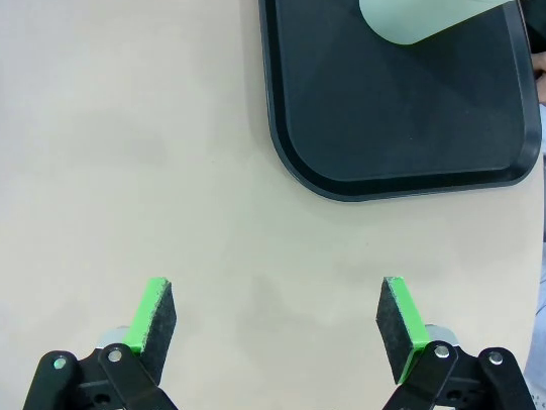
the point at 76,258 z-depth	9.8 in
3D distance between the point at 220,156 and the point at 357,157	4.0 in
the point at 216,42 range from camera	10.0 in
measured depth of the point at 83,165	9.7 in
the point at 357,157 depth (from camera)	10.7 in
